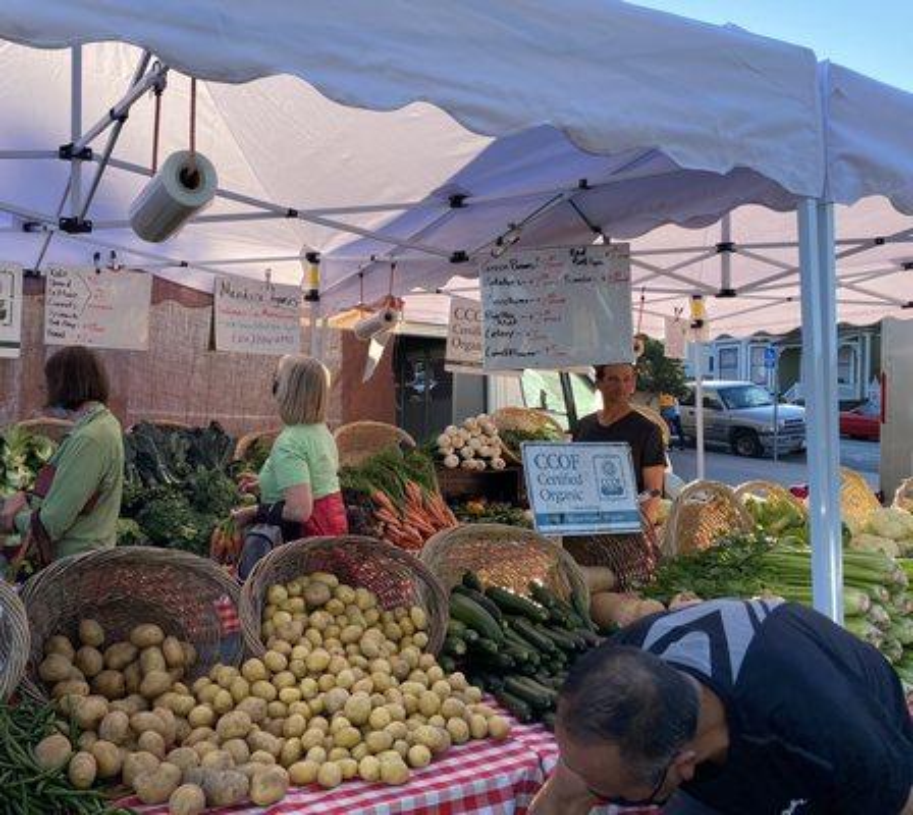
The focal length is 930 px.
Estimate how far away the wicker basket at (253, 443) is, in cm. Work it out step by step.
Edges: (234, 450), (278, 434)
Real size ≈ 34.8 cm
Size in pixels = √((278 - 234)² + (450 - 434)²) = 47 px
Distance = focal length · real size / size in pixels = 930 · 34.8 / 47 = 688.6 cm
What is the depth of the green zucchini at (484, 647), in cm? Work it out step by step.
Edges: (470, 642), (499, 650)
Real size ≈ 9.1 cm
Size in pixels = √((499 - 470)² + (650 - 642)²) = 30 px
Distance = focal length · real size / size in pixels = 930 · 9.1 / 30 = 282.1 cm
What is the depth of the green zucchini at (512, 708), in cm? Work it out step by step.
Edges: (496, 691), (531, 720)
Real size ≈ 12.8 cm
Size in pixels = √((531 - 496)² + (720 - 691)²) = 45 px
Distance = focal length · real size / size in pixels = 930 · 12.8 / 45 = 264.5 cm
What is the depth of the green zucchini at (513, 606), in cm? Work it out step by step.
Edges: (485, 591), (548, 618)
Real size ≈ 23.2 cm
Size in pixels = √((548 - 485)² + (618 - 591)²) = 69 px
Distance = focal length · real size / size in pixels = 930 · 23.2 / 69 = 312.7 cm
